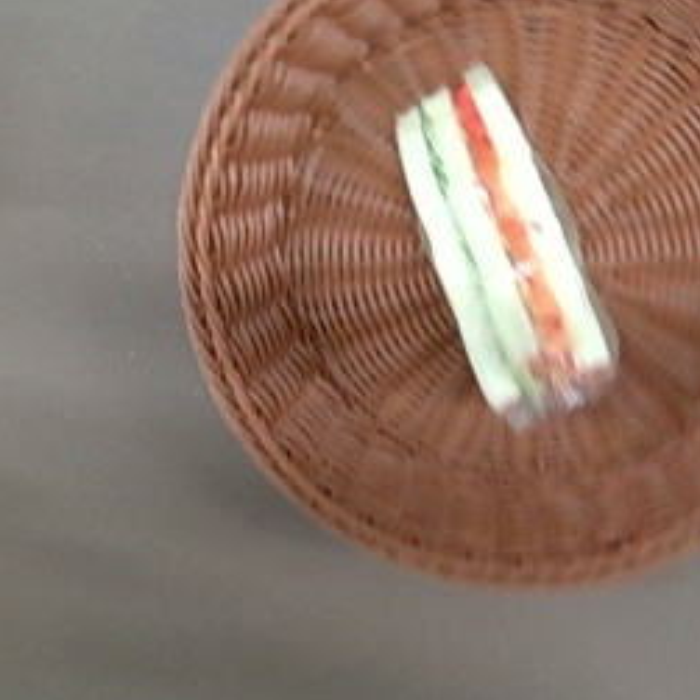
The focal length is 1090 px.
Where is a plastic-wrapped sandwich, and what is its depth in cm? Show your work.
Pixel: (536, 333)
Edges: (436, 275), (565, 222)
Size in the image = sqrt((565 - 436)**2 + (275 - 222)**2) = 139 px
Physical size ~ 5.2 cm
Distance = focal length * physical size / size in the image = 1090 * 5.2 / 139 = 40.8 cm
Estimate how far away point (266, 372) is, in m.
0.485
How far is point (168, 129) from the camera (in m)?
0.494
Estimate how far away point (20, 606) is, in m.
0.568
